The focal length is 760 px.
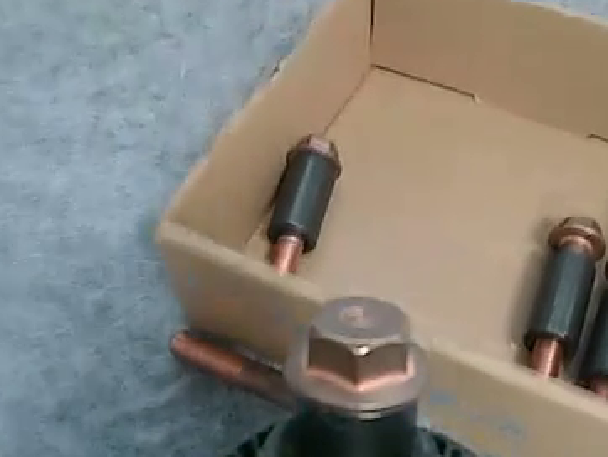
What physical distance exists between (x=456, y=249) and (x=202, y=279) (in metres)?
0.10

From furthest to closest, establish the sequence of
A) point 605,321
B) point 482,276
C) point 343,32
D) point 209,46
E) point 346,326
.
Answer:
point 209,46 > point 343,32 > point 482,276 > point 605,321 > point 346,326

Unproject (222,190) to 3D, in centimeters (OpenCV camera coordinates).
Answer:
(-2.6, -1.2, 25.5)

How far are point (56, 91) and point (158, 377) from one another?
0.15m

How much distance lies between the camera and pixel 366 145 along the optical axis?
0.31 metres

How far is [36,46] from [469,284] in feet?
0.73

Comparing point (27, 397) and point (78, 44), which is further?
point (78, 44)

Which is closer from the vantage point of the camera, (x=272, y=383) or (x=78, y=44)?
(x=272, y=383)

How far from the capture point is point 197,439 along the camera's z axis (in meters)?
0.24

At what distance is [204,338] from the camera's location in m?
0.26

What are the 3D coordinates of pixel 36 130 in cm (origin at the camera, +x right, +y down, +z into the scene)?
(-10.7, -3.9, 32.8)

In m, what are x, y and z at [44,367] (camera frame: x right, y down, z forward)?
(-0.085, 0.046, 0.259)

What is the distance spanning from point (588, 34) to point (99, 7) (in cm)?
22.4

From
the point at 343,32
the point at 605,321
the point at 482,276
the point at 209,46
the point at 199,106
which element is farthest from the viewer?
the point at 209,46

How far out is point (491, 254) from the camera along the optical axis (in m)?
0.27

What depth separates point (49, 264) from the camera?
0.934ft

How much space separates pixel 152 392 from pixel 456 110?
6.68 inches

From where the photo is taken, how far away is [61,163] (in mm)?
316

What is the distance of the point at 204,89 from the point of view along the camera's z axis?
0.34 m

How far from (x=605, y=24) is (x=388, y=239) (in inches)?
4.34

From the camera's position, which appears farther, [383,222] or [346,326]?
[383,222]

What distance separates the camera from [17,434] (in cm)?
24.4

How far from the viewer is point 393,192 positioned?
0.30 meters
